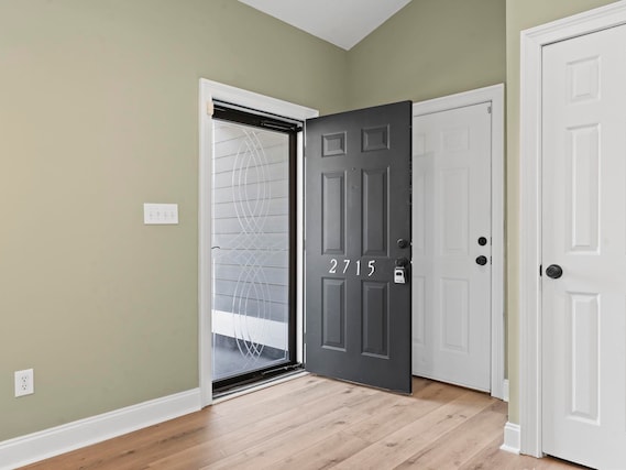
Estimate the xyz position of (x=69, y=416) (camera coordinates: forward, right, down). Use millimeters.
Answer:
(2528, -1290, 964)

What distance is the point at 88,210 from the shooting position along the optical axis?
260 centimetres

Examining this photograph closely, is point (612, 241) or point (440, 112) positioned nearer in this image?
point (612, 241)

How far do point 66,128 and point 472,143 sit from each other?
2.61 meters

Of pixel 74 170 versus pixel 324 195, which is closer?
pixel 74 170

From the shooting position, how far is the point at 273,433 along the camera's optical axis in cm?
265

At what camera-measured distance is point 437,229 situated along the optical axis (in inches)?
141

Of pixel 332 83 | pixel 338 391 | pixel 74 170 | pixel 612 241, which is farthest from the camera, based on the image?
pixel 332 83

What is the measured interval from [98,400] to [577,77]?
9.88 ft

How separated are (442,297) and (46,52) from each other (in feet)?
9.74

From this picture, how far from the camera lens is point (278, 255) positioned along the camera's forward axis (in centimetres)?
383

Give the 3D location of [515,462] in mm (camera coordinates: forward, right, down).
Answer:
(2286, 998, 1122)

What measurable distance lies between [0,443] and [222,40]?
8.74 feet

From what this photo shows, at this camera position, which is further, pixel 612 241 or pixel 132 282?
pixel 132 282

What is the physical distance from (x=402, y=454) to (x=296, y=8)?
310 centimetres

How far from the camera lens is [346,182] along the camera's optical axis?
354 cm

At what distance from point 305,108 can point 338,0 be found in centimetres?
83

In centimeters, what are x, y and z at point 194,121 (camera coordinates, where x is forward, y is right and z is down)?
(307, -77, -74)

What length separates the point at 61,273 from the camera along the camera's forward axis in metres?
2.51

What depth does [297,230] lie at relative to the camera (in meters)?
3.90

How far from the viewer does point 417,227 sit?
3.70 metres

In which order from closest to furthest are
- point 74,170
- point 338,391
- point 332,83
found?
point 74,170 < point 338,391 < point 332,83

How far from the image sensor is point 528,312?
2371mm
